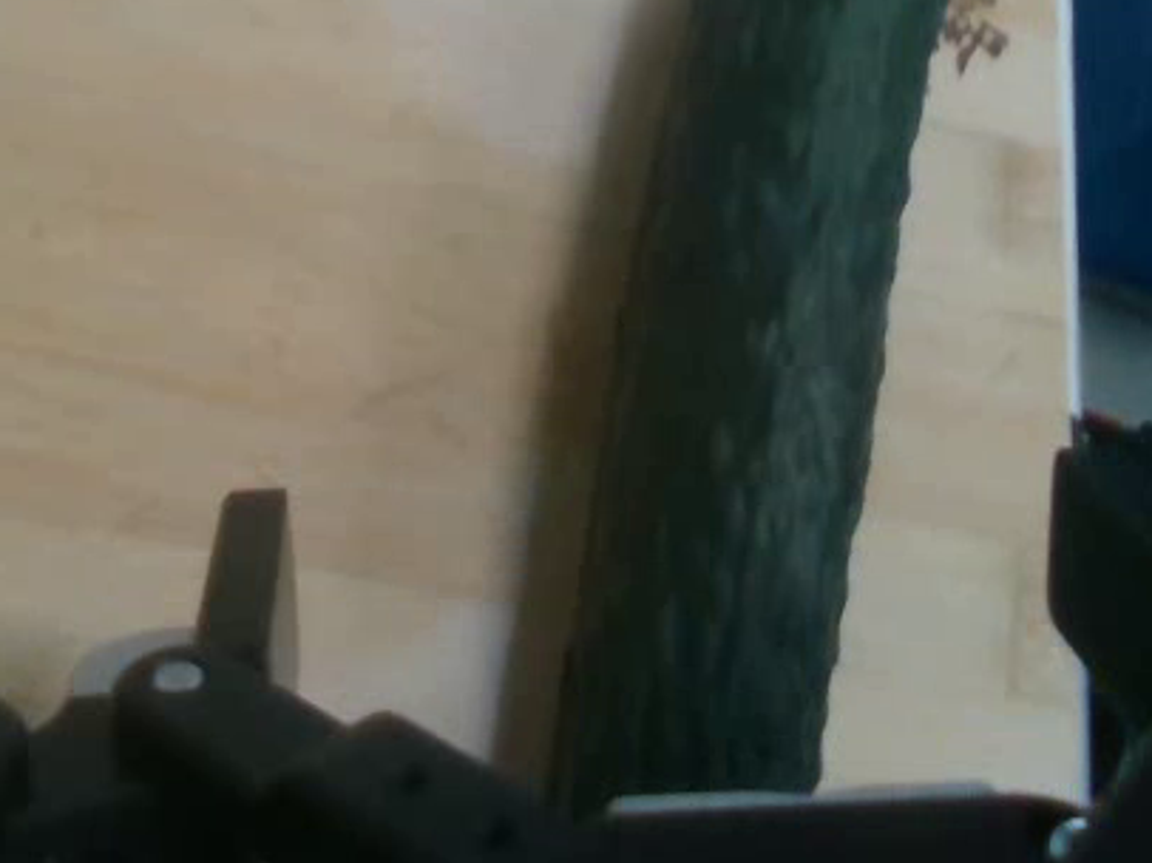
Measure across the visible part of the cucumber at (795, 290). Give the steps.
Actual span ≈ 3.7 cm
Opposite edges: (633, 264), (888, 306)
Span in pixels = sqrt((888 - 633)^2 + (306 - 264)^2) = 258 px
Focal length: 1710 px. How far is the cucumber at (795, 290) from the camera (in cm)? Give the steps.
Distance = focal length * actual span / span in pixels = 1710 * 3.7 / 258 = 24.5 cm
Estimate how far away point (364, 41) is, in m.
0.280
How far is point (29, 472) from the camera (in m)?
0.243
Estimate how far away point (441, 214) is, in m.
0.272
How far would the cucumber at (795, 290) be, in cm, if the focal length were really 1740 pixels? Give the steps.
Distance = focal length * actual span / span in pixels = 1740 * 3.7 / 258 = 25.0 cm
